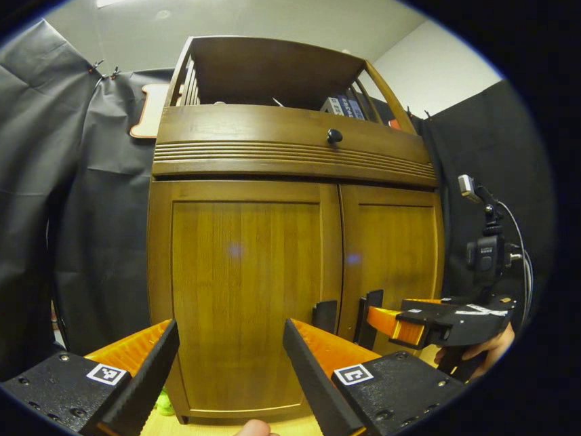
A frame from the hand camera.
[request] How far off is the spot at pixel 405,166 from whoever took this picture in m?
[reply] 0.383 metres
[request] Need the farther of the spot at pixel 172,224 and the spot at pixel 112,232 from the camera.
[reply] the spot at pixel 112,232
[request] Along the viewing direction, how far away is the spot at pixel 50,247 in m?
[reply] 0.274 metres
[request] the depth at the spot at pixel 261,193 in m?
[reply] 0.284 metres
